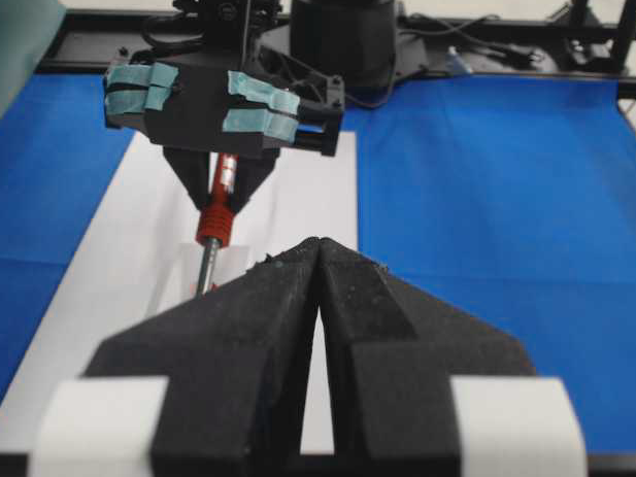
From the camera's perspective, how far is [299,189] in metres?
0.578

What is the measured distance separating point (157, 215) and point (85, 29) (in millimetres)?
474

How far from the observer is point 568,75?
0.758m

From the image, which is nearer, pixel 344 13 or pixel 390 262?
pixel 390 262

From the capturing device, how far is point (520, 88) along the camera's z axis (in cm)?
74.7

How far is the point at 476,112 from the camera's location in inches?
27.57

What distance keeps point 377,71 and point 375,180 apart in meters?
0.208

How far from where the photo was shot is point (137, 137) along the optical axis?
0.646m

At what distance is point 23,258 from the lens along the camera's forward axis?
49.7cm

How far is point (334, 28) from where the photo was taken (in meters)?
0.714

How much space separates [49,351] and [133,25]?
607 mm

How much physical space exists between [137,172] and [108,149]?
2.16 inches

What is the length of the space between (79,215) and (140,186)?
6.0 cm

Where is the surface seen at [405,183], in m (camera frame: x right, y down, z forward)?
(0.078, -0.049, 0.589)

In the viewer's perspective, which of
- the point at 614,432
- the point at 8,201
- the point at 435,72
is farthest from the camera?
the point at 435,72

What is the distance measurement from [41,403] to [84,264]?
0.425 feet

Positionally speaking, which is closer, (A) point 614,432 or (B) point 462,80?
(A) point 614,432

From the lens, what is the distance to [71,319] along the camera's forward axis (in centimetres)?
44.7

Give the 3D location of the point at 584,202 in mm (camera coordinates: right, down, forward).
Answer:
(232, -31, 572)

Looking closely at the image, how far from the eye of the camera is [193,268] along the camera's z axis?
1.592 feet

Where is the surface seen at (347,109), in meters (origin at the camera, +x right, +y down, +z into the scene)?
(0.032, -0.138, 0.702)

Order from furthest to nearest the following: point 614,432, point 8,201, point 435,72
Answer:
point 435,72 → point 8,201 → point 614,432

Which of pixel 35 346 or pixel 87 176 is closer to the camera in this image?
pixel 35 346
